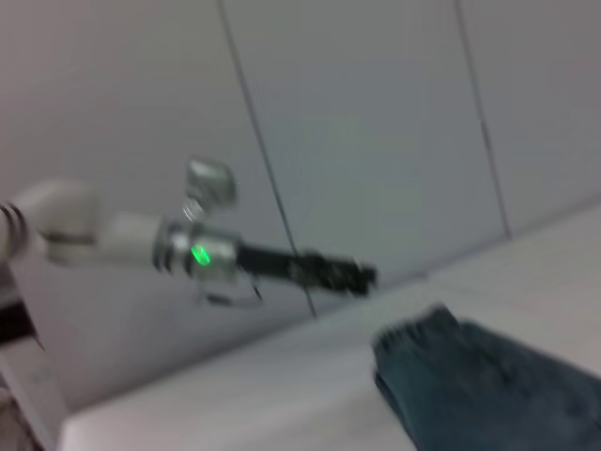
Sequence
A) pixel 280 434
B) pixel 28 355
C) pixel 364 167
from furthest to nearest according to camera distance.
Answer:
pixel 28 355 > pixel 364 167 > pixel 280 434

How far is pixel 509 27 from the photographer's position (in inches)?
39.87

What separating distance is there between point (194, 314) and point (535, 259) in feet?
1.847

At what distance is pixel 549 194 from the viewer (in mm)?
1092

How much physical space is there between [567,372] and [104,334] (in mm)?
660

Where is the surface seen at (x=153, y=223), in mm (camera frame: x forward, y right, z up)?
(620, -166, 4)

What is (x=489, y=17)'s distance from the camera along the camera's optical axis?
39.38 inches

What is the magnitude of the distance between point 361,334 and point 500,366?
288 mm

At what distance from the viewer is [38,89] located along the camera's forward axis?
0.832m

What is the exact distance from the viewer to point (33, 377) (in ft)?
5.947

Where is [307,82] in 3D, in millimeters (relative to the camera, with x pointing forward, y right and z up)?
(936, 1, 238)

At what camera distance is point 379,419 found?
23.11 inches

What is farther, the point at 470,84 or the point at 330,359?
the point at 470,84

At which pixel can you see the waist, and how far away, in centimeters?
[451,362], 62.1 centimeters

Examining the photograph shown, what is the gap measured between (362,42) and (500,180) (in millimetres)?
361

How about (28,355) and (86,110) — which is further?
(28,355)

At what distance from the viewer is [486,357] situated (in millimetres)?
608

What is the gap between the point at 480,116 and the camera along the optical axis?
3.362ft
